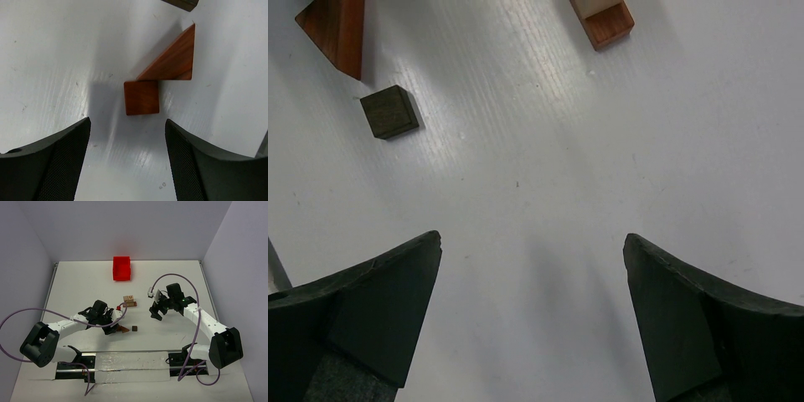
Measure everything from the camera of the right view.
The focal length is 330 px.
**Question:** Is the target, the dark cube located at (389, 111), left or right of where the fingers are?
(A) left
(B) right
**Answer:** (A) left

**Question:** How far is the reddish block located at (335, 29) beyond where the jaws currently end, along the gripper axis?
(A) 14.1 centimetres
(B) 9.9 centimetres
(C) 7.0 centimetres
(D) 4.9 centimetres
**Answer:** (A) 14.1 centimetres

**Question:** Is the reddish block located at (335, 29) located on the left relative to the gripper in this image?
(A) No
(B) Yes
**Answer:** (B) Yes

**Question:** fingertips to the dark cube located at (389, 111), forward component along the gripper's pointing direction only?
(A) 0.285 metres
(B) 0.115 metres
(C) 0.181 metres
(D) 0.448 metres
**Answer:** (B) 0.115 metres

